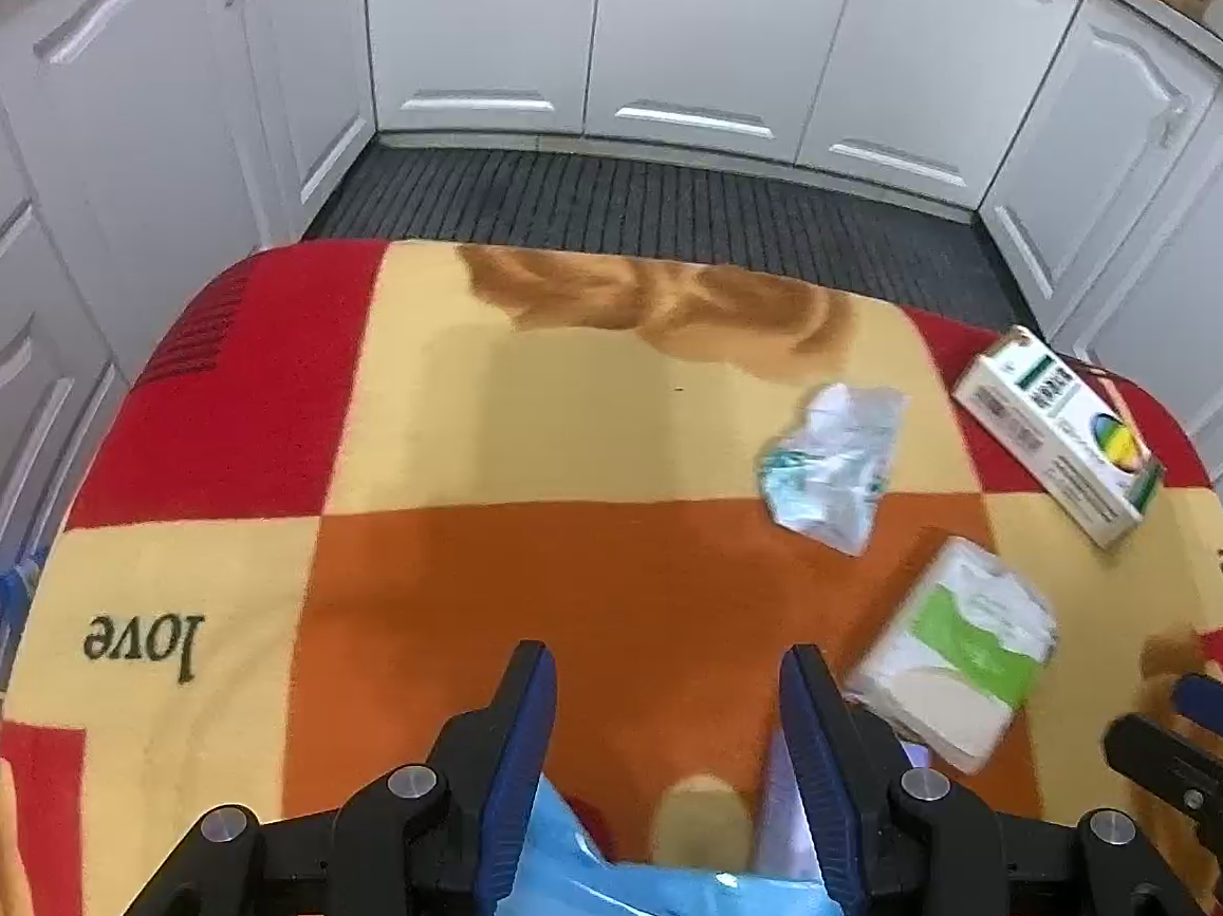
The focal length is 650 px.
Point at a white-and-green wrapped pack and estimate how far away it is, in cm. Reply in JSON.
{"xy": [959, 662], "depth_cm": 18.9}
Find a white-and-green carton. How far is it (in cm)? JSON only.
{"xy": [1059, 433], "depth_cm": 24.2}
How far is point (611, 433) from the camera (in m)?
0.238
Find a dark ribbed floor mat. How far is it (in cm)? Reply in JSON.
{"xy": [651, 204], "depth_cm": 117.9}
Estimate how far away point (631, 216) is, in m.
1.152
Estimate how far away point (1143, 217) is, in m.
0.783
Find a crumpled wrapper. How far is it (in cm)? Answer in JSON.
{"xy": [830, 466], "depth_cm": 21.5}
